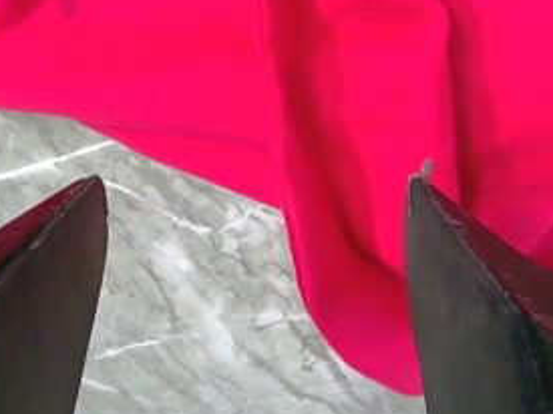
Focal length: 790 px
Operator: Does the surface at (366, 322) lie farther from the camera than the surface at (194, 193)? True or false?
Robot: False
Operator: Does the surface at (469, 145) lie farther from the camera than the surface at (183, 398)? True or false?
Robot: False
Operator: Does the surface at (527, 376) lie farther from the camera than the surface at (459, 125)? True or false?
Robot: False
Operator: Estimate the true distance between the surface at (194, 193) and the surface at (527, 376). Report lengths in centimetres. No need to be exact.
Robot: 21cm
